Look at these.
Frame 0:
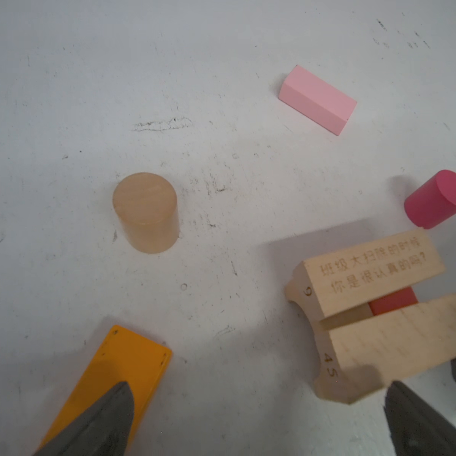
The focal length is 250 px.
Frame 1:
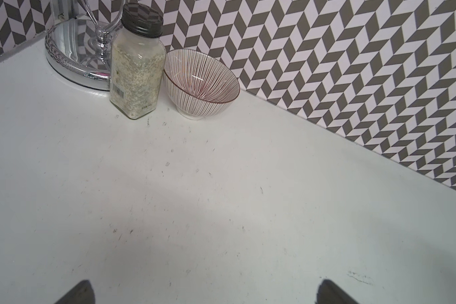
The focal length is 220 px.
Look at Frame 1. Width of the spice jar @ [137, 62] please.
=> 6.0cm.
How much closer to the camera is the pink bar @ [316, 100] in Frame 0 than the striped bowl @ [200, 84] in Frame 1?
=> 15.3cm.
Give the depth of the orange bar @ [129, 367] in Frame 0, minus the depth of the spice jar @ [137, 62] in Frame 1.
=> -14.0cm.
